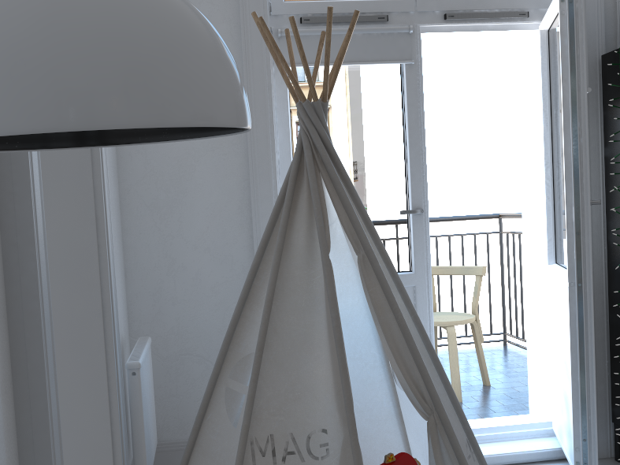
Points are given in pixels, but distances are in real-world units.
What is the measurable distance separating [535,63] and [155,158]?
1.80 m

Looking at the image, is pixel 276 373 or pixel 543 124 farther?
pixel 543 124

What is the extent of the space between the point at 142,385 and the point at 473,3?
2078 millimetres

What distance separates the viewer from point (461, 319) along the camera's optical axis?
155 inches

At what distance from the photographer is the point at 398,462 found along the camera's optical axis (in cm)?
235

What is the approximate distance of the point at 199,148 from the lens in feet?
8.95

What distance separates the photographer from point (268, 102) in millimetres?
2730

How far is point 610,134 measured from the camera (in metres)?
2.88

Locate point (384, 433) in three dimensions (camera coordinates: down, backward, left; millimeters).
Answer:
(736, -2544, -270)

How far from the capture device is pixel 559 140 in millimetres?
2835

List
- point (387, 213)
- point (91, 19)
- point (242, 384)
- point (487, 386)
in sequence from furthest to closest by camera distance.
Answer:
point (487, 386) → point (387, 213) → point (242, 384) → point (91, 19)

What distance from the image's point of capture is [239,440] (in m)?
1.84

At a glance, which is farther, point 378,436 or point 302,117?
point 378,436

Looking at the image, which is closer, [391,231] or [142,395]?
[142,395]

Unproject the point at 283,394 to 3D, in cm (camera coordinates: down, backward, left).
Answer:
(45, -192, 7)

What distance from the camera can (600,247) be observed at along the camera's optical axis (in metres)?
2.96

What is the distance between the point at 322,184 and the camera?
2.18m

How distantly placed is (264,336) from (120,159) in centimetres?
112

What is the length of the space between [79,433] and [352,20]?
1.41 meters

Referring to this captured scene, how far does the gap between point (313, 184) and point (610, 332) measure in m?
1.63

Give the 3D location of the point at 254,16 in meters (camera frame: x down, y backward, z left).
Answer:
(-0.67, -2.19, 0.17)

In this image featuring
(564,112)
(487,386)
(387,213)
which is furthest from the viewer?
(487,386)

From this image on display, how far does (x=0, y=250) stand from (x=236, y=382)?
116 centimetres
